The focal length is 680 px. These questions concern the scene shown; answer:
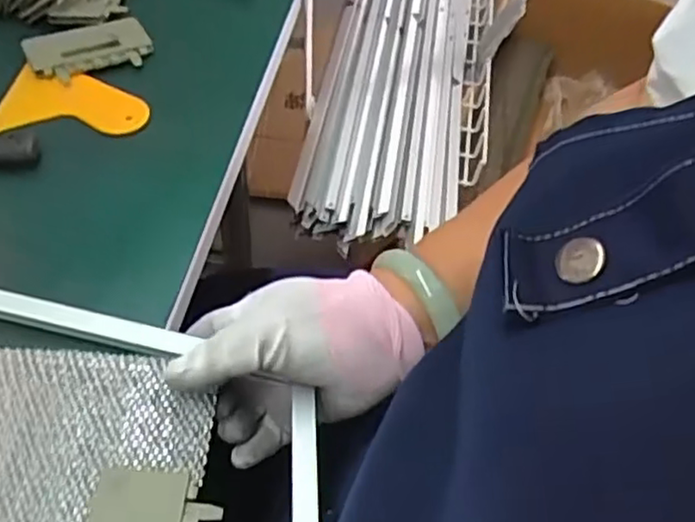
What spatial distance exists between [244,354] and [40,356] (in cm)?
10.9

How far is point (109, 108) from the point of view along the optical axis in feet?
1.56

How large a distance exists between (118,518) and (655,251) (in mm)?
248

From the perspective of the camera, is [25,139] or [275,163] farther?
[275,163]

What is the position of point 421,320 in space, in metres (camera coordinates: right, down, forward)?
(0.036, 0.029, 0.334)

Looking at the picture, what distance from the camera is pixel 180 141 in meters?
0.48

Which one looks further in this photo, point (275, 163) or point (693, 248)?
point (275, 163)

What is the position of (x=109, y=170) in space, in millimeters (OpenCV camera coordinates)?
(-163, -62, 469)

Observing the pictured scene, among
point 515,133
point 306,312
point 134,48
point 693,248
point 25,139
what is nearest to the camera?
point 693,248

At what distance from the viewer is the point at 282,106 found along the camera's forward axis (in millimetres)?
1518

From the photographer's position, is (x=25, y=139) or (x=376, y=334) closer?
(x=376, y=334)

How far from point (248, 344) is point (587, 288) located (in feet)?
0.58

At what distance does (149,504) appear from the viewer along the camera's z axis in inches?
12.04

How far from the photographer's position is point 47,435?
32.7 cm

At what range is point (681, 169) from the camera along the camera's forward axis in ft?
0.60

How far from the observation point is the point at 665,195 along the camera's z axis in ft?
0.61

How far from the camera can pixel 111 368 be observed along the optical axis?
1.131 feet

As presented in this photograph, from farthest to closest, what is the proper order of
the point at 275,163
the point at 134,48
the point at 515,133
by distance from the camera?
1. the point at 275,163
2. the point at 515,133
3. the point at 134,48

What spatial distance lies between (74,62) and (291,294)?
274 millimetres

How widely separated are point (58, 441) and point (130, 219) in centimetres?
20.4

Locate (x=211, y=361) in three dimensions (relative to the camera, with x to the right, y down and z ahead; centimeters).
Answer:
(-6.5, 4.8, 32.3)

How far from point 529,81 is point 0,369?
88.6 cm

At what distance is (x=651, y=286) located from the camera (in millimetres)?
180
